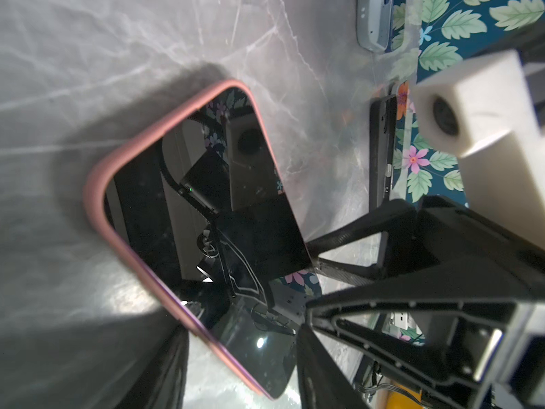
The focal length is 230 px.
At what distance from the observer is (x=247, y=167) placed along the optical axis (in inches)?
3.85

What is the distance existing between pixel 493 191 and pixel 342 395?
119 millimetres

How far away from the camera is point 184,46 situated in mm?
80

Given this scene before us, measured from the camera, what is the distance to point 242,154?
0.312ft

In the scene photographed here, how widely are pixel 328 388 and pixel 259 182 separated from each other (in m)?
0.07

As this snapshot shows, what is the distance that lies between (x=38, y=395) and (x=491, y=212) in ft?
0.66

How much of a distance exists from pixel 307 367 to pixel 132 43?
4.55 inches

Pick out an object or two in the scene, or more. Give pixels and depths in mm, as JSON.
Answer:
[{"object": "dark-screened phone", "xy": [148, 212], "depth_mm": 71}, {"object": "pink phone case", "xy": [95, 197], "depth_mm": 58}]

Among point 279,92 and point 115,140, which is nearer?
point 115,140

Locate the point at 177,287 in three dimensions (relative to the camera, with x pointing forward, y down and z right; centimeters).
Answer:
(8.1, 2.9, -3.6)

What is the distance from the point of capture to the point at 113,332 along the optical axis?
0.229 ft

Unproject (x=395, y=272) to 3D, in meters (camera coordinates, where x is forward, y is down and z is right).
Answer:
(0.173, 0.045, 0.085)

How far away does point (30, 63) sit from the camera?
48 mm

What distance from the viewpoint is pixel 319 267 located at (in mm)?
170

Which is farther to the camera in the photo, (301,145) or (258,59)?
(301,145)

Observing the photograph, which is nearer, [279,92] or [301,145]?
[279,92]

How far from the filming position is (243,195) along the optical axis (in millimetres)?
98

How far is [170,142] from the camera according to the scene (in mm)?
74
